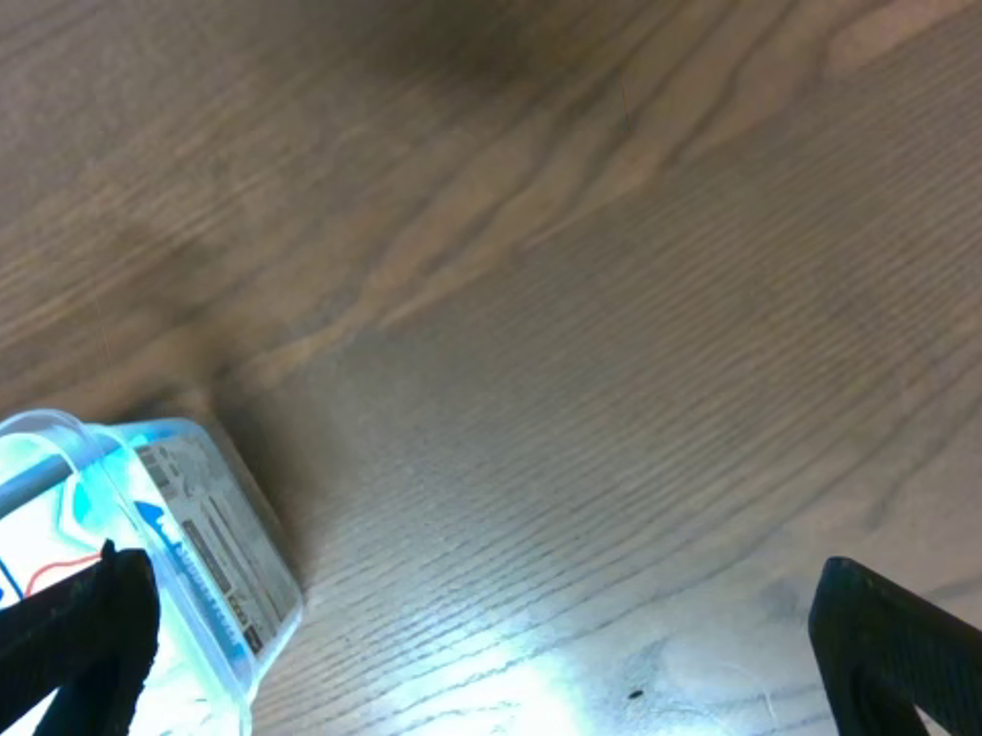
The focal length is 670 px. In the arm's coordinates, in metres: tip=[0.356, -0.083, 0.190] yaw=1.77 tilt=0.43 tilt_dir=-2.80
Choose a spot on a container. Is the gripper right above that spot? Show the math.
Container: pixel (1, 520)
Going straight down, the gripper lands at: (514, 444)
Offset right in the picture ≈ -0.217 m
Offset up in the picture ≈ -0.033 m
Picture right, in the arm's axes = (cos(yaw), sin(yaw)) = (cos(1.77), sin(1.77)) = (-0.198, 0.980)
Picture up, in the arm's axes = (-sin(yaw), cos(yaw)) = (-0.980, -0.198)
Move = offset right * picture right + offset up * picture up = -0.217 * (-0.198, 0.980) + (-0.033) * (-0.980, -0.198) = (0.075, -0.206) m
Goal = tip + move = (0.356, -0.083) + (0.075, -0.206) = (0.431, -0.289) m
Distance to move = sqrt(0.075^2 + (-0.206)^2) = 0.219 m
Lined up (within 0.02 m)? 0.219 >= 0.02, so no
